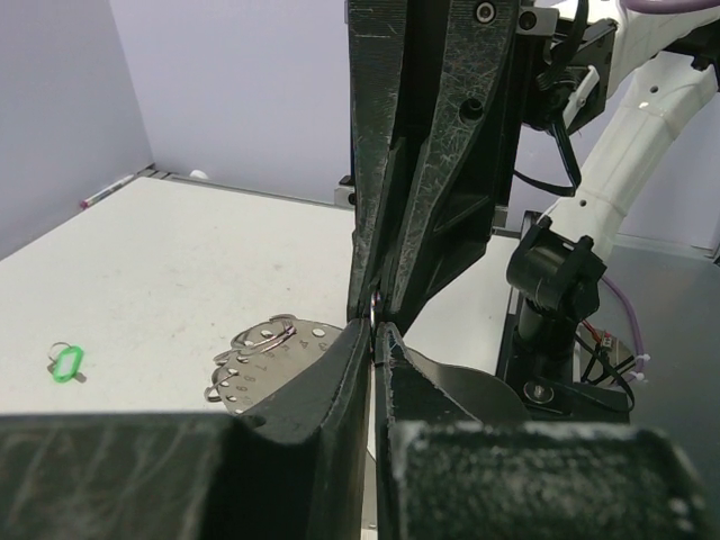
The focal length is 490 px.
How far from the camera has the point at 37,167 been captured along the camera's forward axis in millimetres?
783

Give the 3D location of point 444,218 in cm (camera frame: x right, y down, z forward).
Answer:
(3.0, -1.8, 16.6)

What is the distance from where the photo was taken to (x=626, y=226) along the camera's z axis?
73.1cm

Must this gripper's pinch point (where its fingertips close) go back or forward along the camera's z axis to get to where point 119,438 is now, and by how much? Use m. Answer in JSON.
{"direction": "back", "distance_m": 0.115}

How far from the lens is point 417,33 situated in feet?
0.568

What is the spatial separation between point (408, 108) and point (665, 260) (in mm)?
671

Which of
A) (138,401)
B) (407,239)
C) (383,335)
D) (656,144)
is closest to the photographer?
(383,335)

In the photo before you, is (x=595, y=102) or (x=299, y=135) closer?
(x=595, y=102)

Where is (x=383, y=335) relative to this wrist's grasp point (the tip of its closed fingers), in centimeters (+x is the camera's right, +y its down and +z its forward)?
(0.2, -0.1, -2.1)

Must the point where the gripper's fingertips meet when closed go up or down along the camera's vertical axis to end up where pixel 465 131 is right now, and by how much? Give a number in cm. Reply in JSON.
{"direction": "up", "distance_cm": 6.5}

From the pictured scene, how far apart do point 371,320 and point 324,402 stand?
0.070 metres

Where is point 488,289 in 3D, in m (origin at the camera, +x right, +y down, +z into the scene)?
(0.173, 0.026, 0.640)

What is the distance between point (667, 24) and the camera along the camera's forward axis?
13.49 inches

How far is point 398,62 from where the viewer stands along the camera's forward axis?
0.170 meters

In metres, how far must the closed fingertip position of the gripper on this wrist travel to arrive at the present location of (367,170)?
0.056

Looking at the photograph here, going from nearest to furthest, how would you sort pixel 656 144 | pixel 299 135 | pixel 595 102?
pixel 595 102 → pixel 656 144 → pixel 299 135

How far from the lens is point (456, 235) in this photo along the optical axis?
18.5cm

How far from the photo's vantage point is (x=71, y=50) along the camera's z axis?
791 millimetres

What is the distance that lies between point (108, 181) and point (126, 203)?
10.1 centimetres

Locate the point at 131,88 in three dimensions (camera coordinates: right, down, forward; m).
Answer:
(-0.417, -0.333, 0.918)

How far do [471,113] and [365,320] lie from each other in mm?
78

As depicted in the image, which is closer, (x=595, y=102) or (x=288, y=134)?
(x=595, y=102)

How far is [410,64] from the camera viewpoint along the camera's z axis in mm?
176

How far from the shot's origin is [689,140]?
0.635 meters

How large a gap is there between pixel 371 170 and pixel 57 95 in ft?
2.677

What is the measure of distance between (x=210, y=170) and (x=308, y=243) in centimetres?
34.8

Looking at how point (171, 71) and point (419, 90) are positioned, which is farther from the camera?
point (171, 71)
